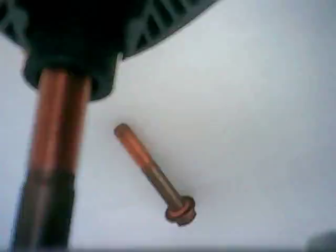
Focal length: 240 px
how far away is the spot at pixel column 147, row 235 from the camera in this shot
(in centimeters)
about 22.3 cm
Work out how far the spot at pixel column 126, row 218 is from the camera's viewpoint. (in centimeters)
about 22.7 cm
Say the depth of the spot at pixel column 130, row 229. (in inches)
about 8.8 in
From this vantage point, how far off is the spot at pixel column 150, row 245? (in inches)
about 8.6 in
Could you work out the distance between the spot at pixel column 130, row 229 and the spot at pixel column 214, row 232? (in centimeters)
about 8.1 cm
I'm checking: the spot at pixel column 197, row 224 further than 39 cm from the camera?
no
